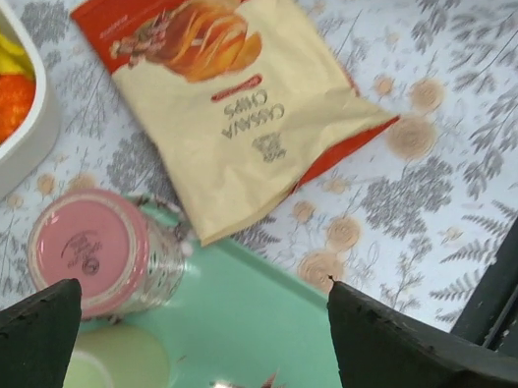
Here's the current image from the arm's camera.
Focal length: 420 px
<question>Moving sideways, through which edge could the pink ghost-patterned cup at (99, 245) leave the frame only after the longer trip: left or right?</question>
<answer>right</answer>
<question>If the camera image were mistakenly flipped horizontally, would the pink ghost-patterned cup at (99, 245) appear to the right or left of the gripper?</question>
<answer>right</answer>
